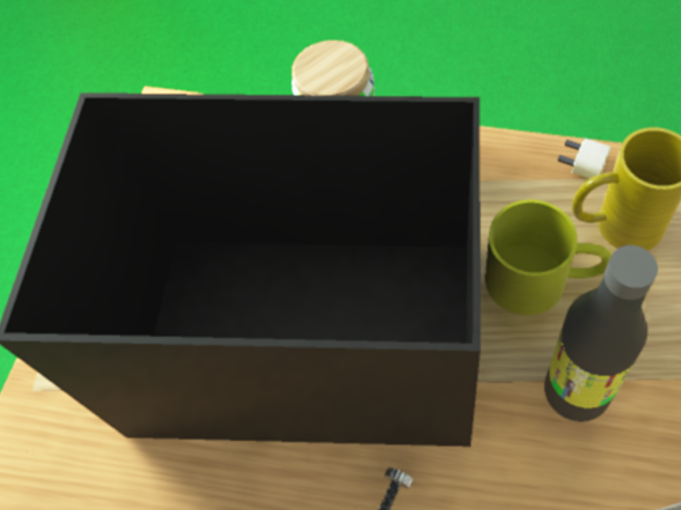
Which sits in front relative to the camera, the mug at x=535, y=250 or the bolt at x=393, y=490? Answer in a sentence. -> The bolt is nearer the lens.
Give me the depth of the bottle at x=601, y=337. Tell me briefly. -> Approximately 500 mm.
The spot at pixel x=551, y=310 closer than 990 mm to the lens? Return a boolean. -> True
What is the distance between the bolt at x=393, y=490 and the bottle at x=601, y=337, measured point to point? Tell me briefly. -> Somewhere around 223 mm.
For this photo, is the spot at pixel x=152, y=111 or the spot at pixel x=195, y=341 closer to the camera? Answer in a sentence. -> That's the spot at pixel x=195, y=341.
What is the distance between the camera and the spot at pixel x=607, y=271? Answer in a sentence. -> It's 457 mm away.
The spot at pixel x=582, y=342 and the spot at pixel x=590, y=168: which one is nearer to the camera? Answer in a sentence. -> The nearer one is the spot at pixel x=582, y=342.
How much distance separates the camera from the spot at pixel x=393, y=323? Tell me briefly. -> 699 mm.
